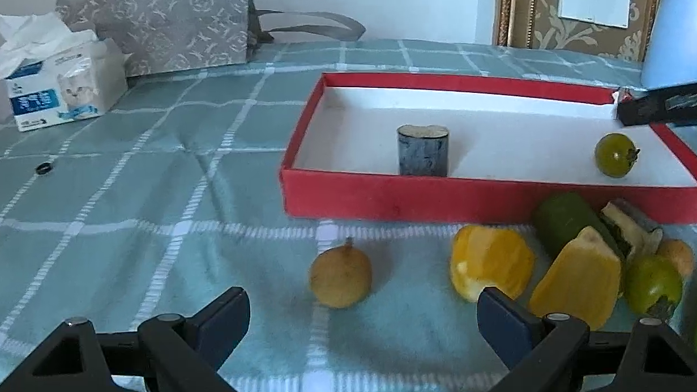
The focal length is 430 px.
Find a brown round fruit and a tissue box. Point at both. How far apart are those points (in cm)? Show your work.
Brown round fruit: pixel (341, 275), depth ≈ 19.0 cm
Tissue box: pixel (63, 81), depth ≈ 36.6 cm
Offset in the image plane ≈ 35.5 cm
Depth offset = 36.6 − 19.0 = 17.6 cm
Distance = √(offset in the image plane² + depth offset²) = √(35.5² + 17.6²) = 39.6 cm
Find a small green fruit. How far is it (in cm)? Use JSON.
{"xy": [651, 284], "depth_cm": 17.3}
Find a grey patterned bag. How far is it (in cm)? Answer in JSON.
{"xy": [165, 25], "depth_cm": 48.1}
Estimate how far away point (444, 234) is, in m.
0.246
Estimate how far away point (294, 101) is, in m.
0.422
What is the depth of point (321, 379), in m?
0.162
